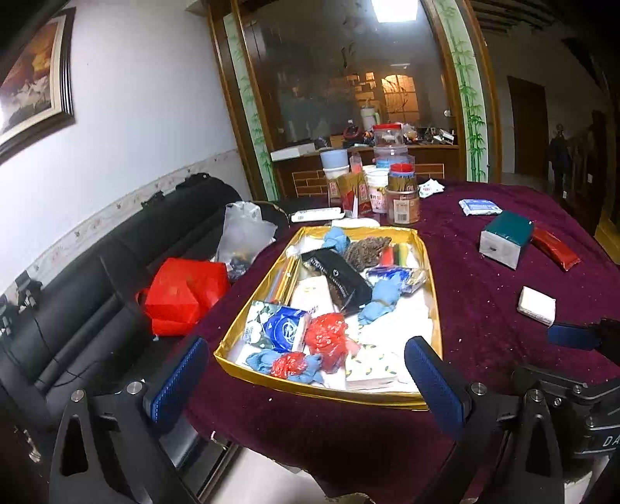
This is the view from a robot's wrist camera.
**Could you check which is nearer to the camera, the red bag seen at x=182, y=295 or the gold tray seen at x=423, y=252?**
The gold tray is closest.

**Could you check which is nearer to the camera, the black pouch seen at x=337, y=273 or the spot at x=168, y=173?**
The black pouch seen at x=337, y=273 is closest.

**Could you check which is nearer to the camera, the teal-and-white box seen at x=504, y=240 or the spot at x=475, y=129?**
The teal-and-white box seen at x=504, y=240 is closest.

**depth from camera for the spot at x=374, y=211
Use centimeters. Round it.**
Estimated at 59 centimeters.

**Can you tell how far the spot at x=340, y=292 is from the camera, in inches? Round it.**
Its depth is about 13 inches.

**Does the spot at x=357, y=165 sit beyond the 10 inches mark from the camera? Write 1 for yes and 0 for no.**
1

